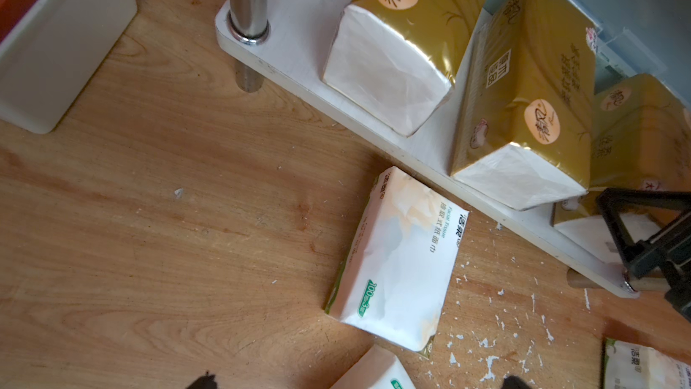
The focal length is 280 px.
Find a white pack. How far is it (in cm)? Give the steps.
Pixel: (388, 297)
Edge pixels: (374, 334), (432, 190)
Size in pixels = √((432 - 374)² + (334 - 190)²) = 155 px
Real size ≈ 12.9 cm
Depth = focal length × real size / size in pixels = 280 × 12.9 / 155 = 23.3 cm
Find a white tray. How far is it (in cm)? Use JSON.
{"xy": [306, 6], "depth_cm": 23.1}
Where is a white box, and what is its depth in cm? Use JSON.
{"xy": [27, 84], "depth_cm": 17.5}
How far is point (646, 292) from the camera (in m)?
0.441
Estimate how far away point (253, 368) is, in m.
0.236
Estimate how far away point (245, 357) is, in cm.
23.5
